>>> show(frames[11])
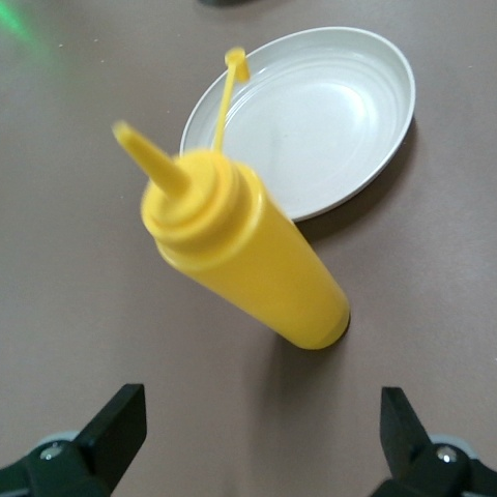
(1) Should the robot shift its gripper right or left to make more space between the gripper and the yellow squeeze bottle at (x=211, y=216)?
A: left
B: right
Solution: B
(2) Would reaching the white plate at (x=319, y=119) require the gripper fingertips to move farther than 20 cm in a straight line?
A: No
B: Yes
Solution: B
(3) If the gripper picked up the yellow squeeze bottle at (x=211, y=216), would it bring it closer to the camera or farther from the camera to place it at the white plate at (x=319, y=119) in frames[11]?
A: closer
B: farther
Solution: B
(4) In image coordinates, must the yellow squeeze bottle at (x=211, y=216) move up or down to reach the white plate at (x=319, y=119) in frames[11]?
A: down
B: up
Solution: B
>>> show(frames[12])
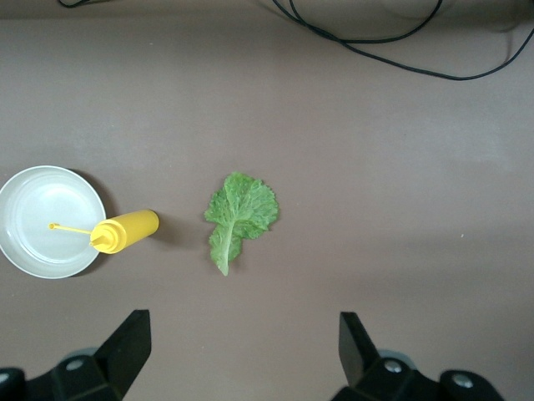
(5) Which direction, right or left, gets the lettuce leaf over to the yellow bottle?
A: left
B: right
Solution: A
